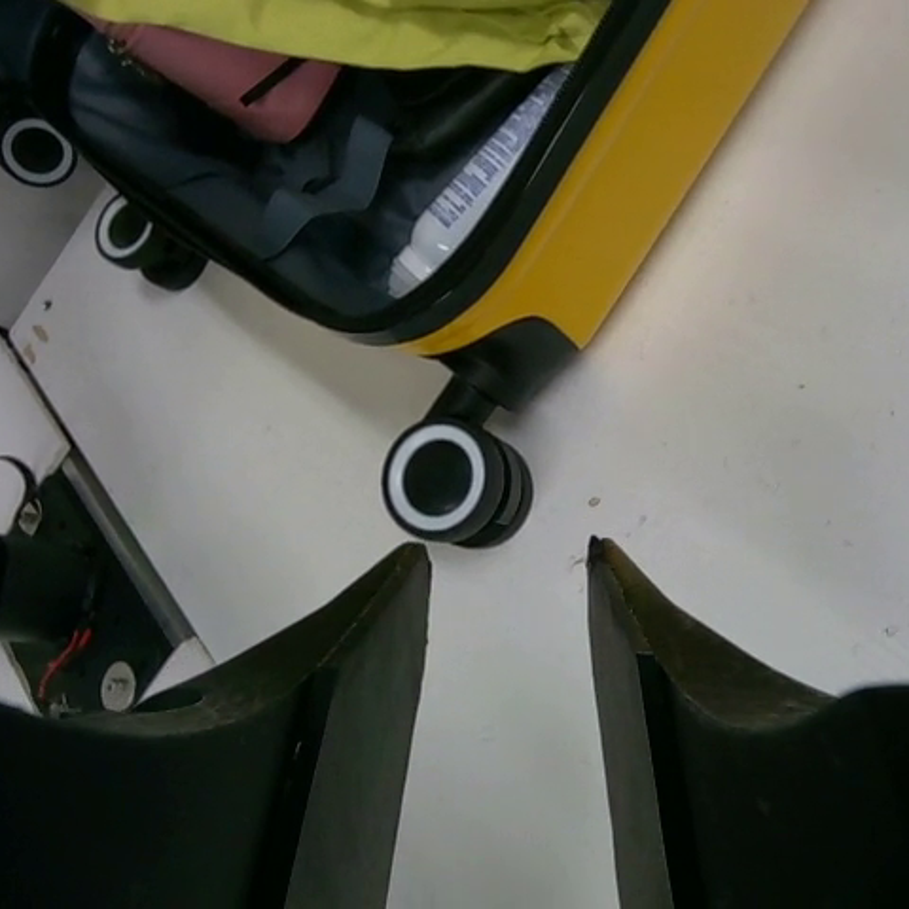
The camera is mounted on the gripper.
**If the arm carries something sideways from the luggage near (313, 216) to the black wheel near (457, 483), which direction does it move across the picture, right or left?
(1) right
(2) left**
(1)

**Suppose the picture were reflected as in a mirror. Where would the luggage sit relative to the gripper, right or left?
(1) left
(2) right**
(2)

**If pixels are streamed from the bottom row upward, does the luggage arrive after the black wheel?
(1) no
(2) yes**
(2)

